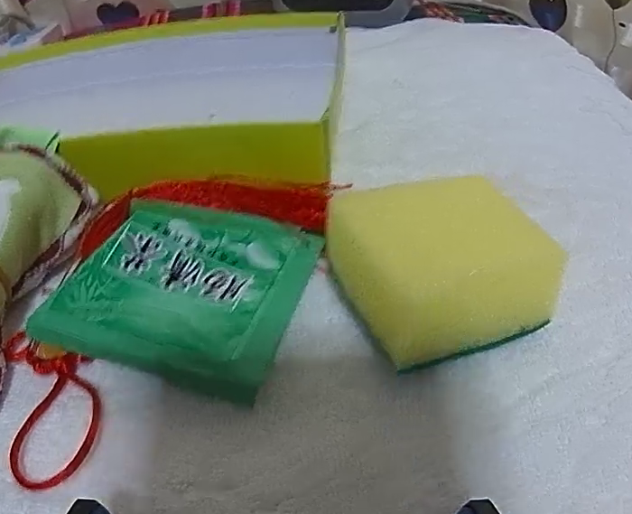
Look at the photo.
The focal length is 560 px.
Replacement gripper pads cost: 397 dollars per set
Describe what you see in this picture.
A green packet with dark writing lies on red threads beside a yellow sponge on a white cloth, with an open yellow-green box behind them and a rolled patterned fabric at the left.

What's the distance from my viewpoint to the green packet at (183, 293), in metres?
0.165 meters.

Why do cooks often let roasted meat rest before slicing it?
Resting helps the meat keep more of its juices when it is cut.

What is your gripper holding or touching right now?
Nothing.

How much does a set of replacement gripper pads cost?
397 dollars

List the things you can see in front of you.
Green packet, sponge, open box, red tassel and cord, patterned fabric, white cloth

